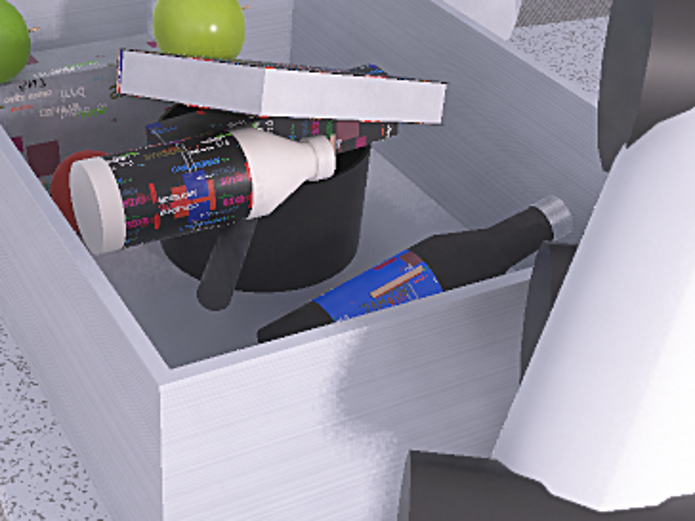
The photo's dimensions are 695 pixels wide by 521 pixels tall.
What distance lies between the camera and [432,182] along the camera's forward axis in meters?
1.056

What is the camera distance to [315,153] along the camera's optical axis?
0.813 metres

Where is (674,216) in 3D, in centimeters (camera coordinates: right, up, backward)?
(10.7, 1.4, -40.2)

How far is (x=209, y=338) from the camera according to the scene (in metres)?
0.873

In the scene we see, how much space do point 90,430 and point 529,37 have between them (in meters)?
0.836

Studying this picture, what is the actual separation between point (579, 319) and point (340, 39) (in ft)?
2.551

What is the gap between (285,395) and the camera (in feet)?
2.021

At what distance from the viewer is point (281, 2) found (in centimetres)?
119.9

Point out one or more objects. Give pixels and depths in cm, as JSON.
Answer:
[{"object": "book", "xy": [277, 88], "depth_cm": 73.5}, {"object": "bottle", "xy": [189, 186], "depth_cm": 75.3}]

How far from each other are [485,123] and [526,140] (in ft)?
0.167

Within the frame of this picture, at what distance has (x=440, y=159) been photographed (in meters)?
1.037

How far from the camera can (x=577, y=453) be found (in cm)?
37.6

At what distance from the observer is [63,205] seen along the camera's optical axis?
37.02 inches

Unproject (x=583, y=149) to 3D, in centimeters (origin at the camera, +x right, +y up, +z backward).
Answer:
(16.7, 7.8, -87.2)
